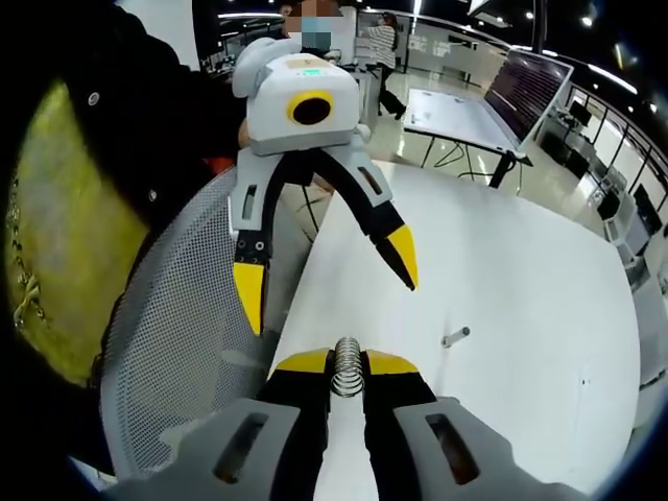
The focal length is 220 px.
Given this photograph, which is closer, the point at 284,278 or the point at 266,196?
the point at 266,196

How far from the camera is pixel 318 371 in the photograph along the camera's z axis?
8.5cm

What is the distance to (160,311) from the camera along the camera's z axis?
6.47 inches

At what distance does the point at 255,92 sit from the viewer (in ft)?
0.333

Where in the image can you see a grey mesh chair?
[179,346]

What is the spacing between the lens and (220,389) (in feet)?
0.701

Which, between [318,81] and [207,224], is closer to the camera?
[318,81]

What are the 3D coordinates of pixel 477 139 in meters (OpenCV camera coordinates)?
(0.263, -0.226, 0.331)

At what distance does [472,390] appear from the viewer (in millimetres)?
220

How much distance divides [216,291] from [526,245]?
1.867ft

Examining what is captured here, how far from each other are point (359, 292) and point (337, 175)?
187 millimetres

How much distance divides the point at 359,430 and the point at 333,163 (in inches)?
11.25

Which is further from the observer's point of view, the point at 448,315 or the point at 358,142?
the point at 448,315

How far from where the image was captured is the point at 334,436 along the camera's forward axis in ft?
0.651

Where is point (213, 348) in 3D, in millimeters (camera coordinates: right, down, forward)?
(-160, 115, 222)

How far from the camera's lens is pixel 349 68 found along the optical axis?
1463 millimetres

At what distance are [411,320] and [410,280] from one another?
14.9 centimetres

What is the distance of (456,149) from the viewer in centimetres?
207.8
